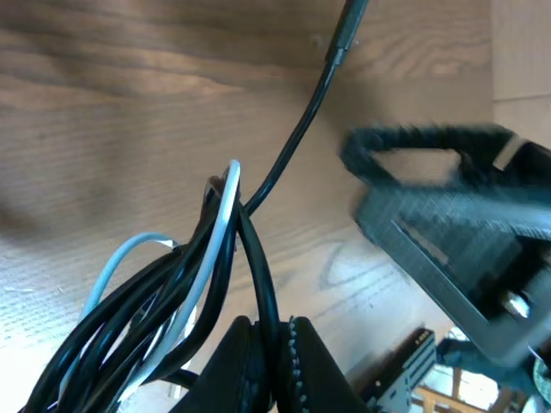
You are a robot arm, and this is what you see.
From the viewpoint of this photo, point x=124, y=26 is 251 mm away.
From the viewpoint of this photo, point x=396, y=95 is 495 mm away.
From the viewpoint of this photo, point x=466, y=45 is 643 mm away.
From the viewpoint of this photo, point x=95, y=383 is 111 mm away.
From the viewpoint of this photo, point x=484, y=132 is 173 mm away.
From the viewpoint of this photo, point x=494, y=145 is 175 mm away.
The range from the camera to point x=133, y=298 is 117 mm.
